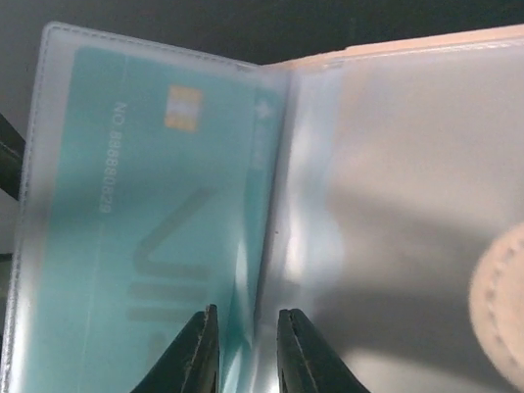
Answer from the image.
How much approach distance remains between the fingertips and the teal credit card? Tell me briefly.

Around 0.011m to go.

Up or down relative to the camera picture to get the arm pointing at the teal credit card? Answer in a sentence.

Move the hand up.

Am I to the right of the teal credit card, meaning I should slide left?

yes

